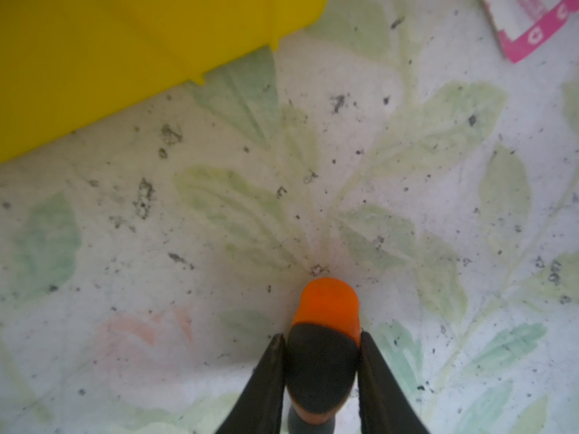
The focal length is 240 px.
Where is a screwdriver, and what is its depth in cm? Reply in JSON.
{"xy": [324, 312], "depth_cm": 8.4}
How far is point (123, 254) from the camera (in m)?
0.083
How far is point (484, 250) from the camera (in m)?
0.106
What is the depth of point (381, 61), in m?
0.083
